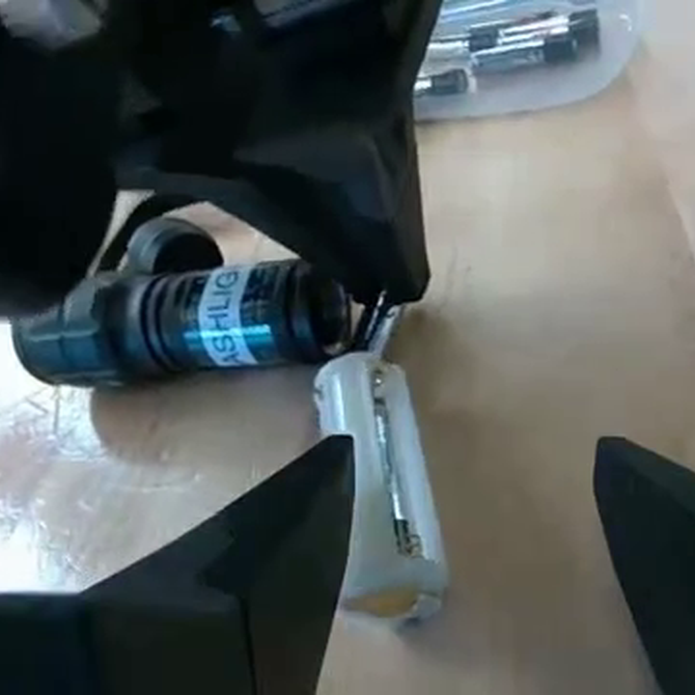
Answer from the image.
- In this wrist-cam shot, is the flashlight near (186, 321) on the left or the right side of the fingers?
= left
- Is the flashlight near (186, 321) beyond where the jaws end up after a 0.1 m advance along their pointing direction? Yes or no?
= No.
